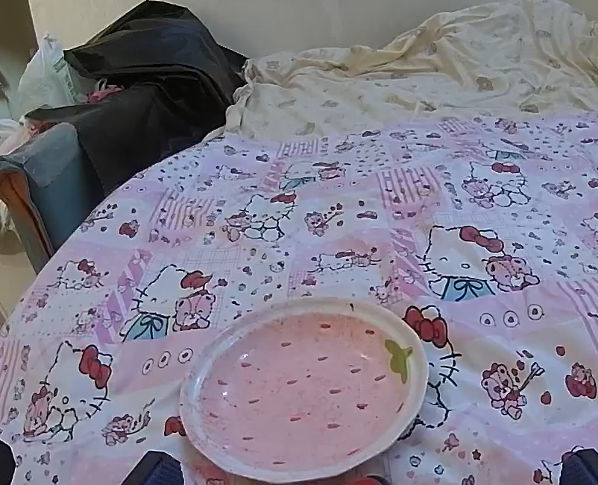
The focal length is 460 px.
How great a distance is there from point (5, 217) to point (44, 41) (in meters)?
0.633

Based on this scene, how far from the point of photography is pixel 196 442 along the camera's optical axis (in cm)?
30.4

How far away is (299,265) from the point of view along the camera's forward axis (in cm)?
51.4

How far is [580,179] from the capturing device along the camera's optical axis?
0.571m

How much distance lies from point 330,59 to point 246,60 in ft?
1.054

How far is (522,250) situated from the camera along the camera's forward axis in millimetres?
444

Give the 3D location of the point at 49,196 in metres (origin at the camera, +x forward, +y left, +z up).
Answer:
(0.618, 0.375, 0.083)

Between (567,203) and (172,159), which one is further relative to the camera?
(172,159)

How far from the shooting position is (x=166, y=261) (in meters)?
0.569

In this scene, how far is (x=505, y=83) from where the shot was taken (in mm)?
1147

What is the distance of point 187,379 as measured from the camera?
36.7 centimetres

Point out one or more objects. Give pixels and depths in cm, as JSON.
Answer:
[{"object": "pink plate", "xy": [303, 390], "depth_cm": 36.8}]

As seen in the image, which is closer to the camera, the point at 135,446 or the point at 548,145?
the point at 135,446

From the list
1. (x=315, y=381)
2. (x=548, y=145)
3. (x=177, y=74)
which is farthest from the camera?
(x=177, y=74)

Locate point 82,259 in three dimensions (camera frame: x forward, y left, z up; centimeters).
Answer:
(55.3, 28.3, -1.2)

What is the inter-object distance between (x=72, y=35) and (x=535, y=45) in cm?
166.2

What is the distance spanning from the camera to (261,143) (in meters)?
0.979

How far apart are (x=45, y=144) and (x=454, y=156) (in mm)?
637
